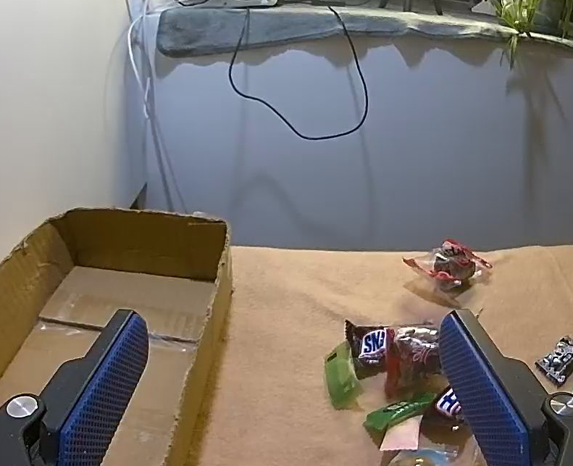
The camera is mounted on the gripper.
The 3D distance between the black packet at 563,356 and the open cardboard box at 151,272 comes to 357mm.
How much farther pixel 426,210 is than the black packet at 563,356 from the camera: 565mm.
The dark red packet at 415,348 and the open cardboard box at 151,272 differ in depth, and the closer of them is the dark red packet.
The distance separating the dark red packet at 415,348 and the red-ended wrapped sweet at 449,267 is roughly 119mm.
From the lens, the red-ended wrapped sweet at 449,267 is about 366mm away.
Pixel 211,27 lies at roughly 680mm from the camera.
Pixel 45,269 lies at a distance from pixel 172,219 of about 124mm.
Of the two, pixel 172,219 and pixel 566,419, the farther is pixel 172,219.
